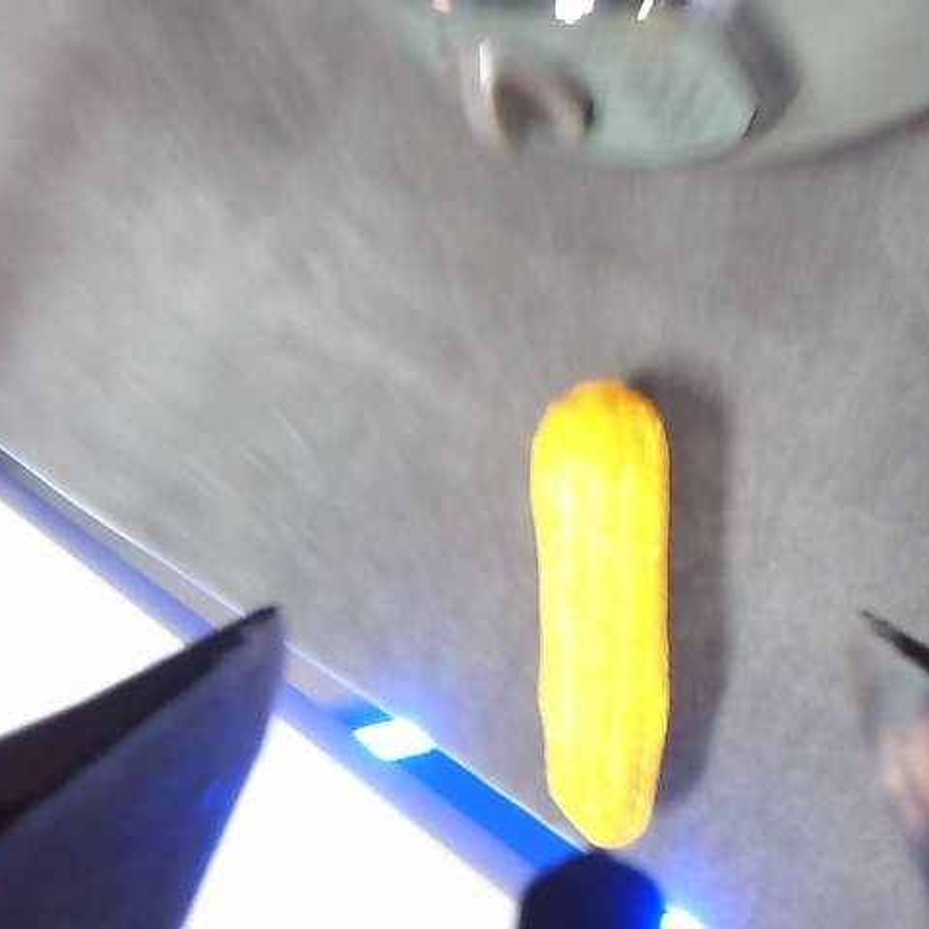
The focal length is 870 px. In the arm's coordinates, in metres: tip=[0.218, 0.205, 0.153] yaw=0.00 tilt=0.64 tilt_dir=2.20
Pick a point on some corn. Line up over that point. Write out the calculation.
Corn: pixel (600, 446)
Going straight down, the gripper lands at: (767, 608)
Error right in the image ≈ -0.038 m
Error up in the image ≈ 0.045 m
Image right, in the arm's axes = (cos(yaw), sin(yaw)) = (cos(0.00), sin(0.00)) = (1.000, 0.000)
Image up, in the arm's axes = (-sin(yaw), cos(yaw)) = (0.000, 1.000)
Move = error right × image right + error up × image up = -0.038 × (1.000, 0.000) + 0.045 × (0.000, 1.000) = (-0.038, 0.045) m
Goal = tip + move = (0.218, 0.205) + (-0.038, 0.045) = (0.180, 0.250) m
Length of the move = √((-0.038)² + 0.045²) = 0.059 m
Already lined up (within 0.02 m)? 0.059 ≥ 0.02, so no
